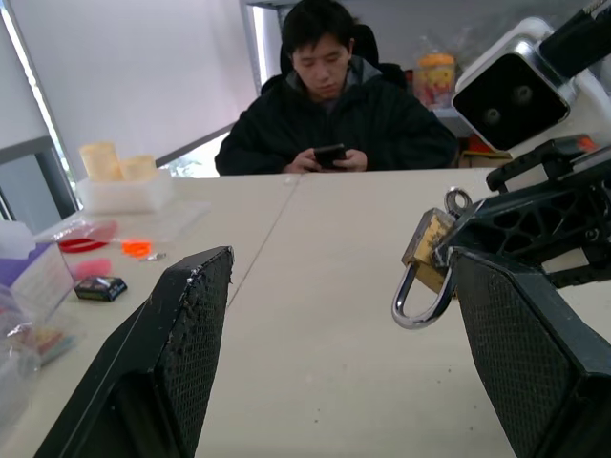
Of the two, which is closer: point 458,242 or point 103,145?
point 458,242

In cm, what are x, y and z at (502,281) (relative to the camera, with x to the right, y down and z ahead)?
(4.0, 1.0, 7.6)

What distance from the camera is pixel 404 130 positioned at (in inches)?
38.79

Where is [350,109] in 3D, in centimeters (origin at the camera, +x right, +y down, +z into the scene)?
(11.8, -32.8, 100.0)

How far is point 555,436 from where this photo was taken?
63 mm

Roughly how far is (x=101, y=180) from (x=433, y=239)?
0.597 meters

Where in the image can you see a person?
(334, 106)

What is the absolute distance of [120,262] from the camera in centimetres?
46.2

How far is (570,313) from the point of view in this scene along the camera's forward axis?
2.58 inches

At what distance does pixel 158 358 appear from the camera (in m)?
0.059

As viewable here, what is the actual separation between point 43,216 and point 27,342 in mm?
675

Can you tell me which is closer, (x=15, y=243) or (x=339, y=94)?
(x=15, y=243)

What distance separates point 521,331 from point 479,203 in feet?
0.225

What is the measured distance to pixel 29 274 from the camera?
0.345m

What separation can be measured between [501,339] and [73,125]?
1.015 meters

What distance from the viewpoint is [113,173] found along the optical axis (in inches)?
23.12

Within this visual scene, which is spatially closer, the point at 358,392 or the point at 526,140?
the point at 526,140

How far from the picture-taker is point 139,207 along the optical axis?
1.946ft
